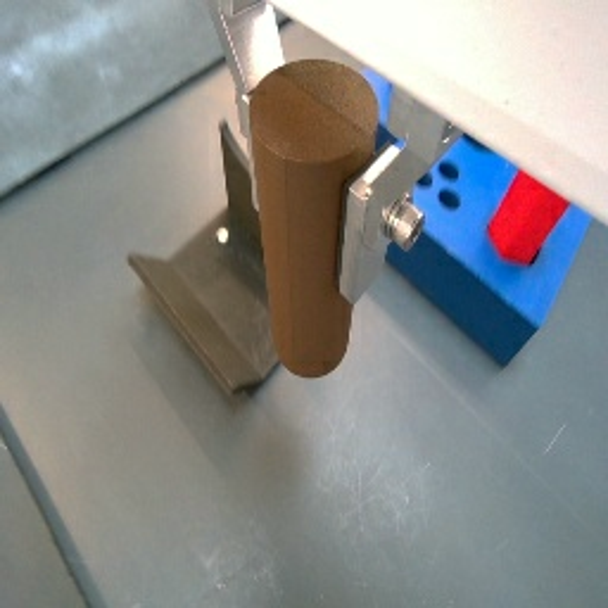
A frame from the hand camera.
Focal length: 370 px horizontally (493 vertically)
Question: Check which of the surface at (314, 210) and the surface at (39, 274) is farther from the camera.
Answer: Probably the surface at (39, 274).

Question: Next: the surface at (264, 305) or the surface at (55, 141), which is closer to the camera?
Answer: It's the surface at (264, 305).

Question: I want to know how far the surface at (314, 210) is from the surface at (39, 274). (Unit: metres)
Answer: Estimated: 0.306 metres.

